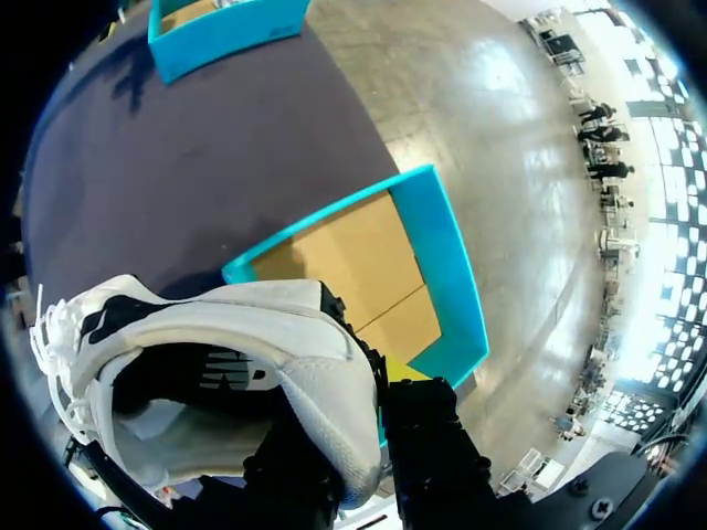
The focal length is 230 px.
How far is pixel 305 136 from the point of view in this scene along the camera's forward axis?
341 millimetres

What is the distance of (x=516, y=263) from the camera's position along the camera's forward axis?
1982mm

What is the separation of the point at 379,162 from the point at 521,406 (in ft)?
13.919

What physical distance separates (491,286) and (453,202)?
0.824m

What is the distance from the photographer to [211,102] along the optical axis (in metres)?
0.255

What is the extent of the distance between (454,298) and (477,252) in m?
1.474

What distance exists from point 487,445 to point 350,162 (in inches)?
158.13

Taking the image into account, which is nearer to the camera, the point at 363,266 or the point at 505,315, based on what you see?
the point at 363,266

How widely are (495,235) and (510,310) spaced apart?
832 mm

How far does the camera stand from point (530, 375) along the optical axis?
2646 millimetres

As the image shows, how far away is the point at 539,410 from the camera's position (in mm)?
3418

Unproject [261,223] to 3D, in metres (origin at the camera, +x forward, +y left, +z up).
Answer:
(0.334, 0.170, 0.076)

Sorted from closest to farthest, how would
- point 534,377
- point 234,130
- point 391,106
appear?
point 234,130 < point 391,106 < point 534,377

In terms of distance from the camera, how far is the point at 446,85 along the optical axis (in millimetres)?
1410

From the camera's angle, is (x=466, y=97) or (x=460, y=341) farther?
(x=466, y=97)

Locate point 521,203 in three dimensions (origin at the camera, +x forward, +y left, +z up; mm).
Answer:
(1950, -1575, 699)

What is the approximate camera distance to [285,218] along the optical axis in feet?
1.146

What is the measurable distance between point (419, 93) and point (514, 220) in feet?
4.733

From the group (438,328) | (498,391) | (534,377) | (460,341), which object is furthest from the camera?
(534,377)

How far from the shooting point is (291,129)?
32.9 centimetres

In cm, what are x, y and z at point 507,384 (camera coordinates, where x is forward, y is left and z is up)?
(229.9, -174.5, -142.7)

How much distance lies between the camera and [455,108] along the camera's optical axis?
146.7cm
